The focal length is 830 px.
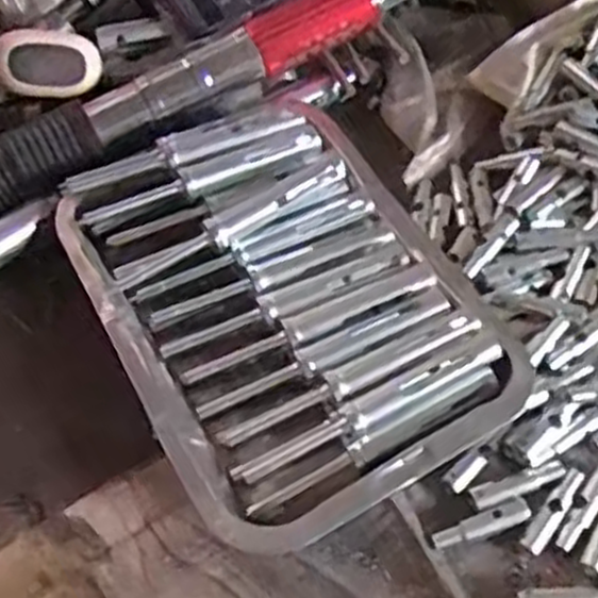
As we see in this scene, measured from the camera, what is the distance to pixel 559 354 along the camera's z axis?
0.454 m

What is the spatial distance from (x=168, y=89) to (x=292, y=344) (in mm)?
194

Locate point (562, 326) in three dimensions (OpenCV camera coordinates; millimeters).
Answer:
(146, 15, 460)

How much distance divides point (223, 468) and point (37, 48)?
0.278m

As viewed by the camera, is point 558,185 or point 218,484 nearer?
point 218,484

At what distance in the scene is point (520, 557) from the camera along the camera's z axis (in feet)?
1.353

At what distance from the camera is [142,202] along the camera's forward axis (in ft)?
1.556

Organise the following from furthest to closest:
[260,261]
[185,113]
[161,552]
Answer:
[185,113], [260,261], [161,552]

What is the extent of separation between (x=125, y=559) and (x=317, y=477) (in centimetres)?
10.1

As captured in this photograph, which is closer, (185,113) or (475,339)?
(475,339)

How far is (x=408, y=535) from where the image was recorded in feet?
1.360

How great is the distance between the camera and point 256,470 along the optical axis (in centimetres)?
42.2

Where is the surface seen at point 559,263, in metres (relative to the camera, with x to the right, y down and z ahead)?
(0.154, -0.021, 0.489)

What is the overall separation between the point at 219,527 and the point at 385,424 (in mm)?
97

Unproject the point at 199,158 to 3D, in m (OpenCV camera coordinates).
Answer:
(-0.058, -0.083, 0.486)

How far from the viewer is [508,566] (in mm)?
412

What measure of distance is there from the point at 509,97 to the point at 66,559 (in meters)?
0.385

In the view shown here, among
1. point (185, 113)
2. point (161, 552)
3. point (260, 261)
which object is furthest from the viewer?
point (185, 113)

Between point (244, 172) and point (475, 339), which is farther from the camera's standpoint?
point (244, 172)

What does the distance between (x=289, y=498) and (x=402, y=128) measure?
26.1 cm

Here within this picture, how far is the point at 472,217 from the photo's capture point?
0.513 meters

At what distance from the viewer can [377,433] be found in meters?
0.425

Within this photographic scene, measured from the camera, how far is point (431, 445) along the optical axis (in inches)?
16.10
